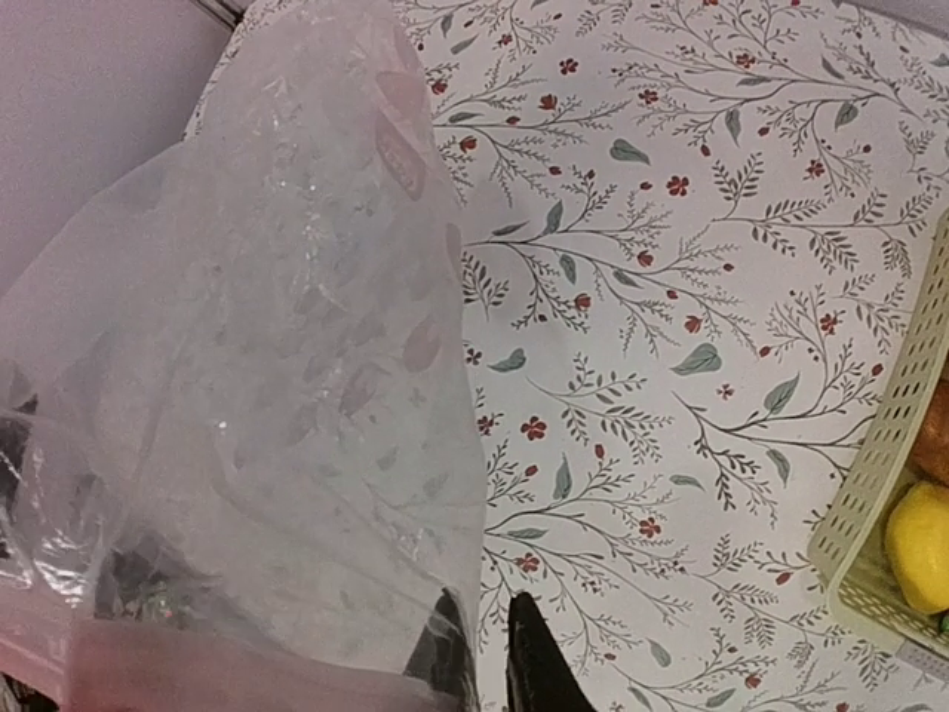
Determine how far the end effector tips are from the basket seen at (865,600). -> approx. 259 mm
